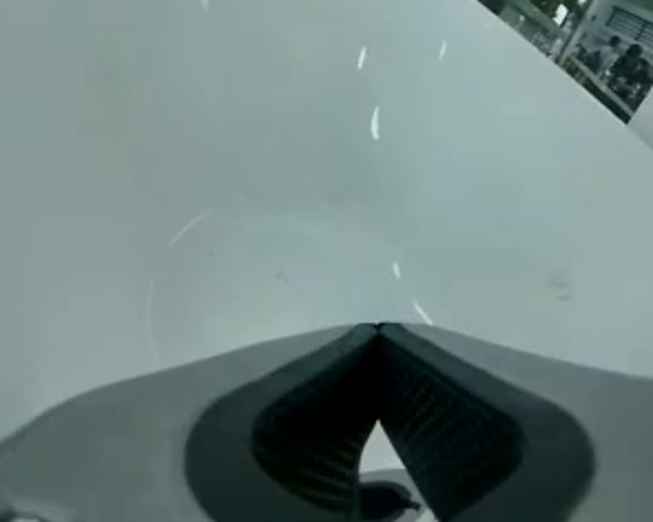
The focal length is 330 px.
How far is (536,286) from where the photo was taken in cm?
43.3

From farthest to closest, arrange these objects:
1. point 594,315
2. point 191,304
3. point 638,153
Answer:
1. point 191,304
2. point 594,315
3. point 638,153

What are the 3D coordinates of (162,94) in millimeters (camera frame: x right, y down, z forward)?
(-256, -236, 446)

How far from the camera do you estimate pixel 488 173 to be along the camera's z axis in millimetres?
471

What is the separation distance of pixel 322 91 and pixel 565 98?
1.360ft

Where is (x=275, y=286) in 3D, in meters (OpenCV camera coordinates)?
(-0.082, 0.042, 0.556)

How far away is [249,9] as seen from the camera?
0.457m

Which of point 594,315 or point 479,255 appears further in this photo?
point 479,255

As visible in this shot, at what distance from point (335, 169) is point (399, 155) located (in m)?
0.126

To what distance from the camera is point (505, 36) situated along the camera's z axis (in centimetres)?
41.2

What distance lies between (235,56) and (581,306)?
0.654 m

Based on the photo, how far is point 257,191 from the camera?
60.9 centimetres

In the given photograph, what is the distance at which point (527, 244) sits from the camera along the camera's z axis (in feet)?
1.430

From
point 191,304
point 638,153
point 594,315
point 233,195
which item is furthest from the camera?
point 233,195

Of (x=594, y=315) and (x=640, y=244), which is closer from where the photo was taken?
(x=640, y=244)

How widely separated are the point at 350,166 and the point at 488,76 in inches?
11.79

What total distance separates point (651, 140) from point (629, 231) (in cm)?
15.0

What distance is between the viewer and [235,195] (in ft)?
1.934

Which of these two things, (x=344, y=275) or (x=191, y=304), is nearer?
(x=191, y=304)

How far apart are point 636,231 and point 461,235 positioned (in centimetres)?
26.4

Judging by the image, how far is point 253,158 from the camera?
0.579 metres

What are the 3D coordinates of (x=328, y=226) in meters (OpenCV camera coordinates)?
(0.003, -0.064, 0.643)

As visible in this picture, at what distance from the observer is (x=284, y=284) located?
562 millimetres
